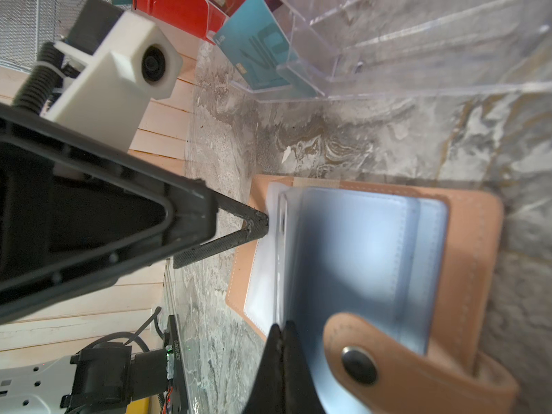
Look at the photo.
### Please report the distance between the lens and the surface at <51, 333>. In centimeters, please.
About 59.4 centimeters.

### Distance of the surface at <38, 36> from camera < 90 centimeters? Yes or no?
Yes.

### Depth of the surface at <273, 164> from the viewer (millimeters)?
About 180 millimeters.

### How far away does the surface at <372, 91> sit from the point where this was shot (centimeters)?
About 10.3 centimeters.

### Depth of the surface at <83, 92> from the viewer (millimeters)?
About 119 millimeters.

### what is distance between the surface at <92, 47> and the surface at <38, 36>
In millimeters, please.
About 432 millimeters.

